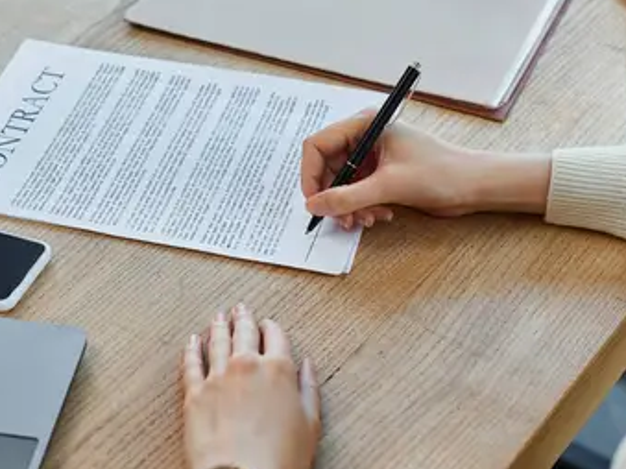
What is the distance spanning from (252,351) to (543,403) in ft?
0.62

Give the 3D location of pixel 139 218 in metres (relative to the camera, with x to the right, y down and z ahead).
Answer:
(-0.13, -0.01, 0.95)

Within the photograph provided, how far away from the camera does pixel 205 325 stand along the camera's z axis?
0.87m

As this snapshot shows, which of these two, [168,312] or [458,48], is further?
[458,48]

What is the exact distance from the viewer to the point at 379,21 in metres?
1.15

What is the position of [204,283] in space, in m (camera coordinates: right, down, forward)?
(-0.08, 0.03, 0.90)

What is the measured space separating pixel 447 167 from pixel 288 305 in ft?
0.56

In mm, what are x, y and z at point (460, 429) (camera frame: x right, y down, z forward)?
(92, 122, 806)

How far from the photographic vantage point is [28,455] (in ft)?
2.54

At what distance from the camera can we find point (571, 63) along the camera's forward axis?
3.67 ft

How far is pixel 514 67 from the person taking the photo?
1.10 m

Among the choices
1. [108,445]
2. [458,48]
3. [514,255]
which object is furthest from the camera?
[458,48]

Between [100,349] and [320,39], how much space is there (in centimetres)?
40

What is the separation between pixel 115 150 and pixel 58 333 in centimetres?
21

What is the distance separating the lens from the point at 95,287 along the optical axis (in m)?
0.90

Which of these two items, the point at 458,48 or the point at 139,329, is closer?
the point at 139,329

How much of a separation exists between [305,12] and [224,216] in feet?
0.94

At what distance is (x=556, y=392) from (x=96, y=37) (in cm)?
54

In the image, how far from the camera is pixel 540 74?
3.63 feet

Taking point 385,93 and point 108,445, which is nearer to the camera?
point 108,445

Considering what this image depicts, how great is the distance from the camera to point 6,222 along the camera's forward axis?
94 centimetres

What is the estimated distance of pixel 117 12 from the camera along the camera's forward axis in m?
1.16

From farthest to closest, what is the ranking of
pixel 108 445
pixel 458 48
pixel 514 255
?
pixel 458 48
pixel 514 255
pixel 108 445
